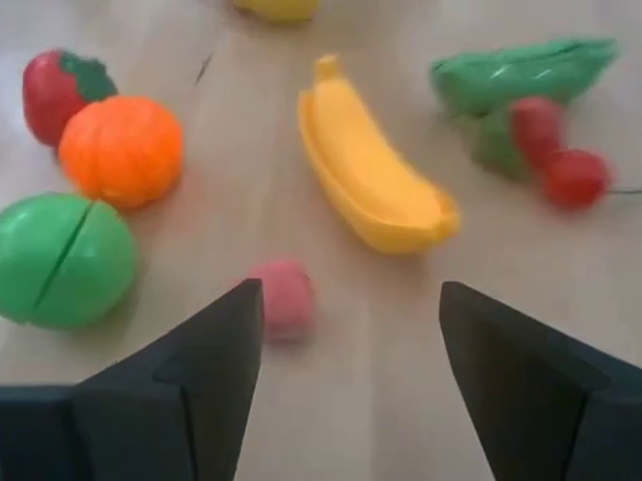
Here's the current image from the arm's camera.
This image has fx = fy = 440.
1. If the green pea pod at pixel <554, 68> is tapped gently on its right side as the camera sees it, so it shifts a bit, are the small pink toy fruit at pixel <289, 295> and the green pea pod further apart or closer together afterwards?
closer together
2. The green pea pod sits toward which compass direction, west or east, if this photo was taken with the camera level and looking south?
west
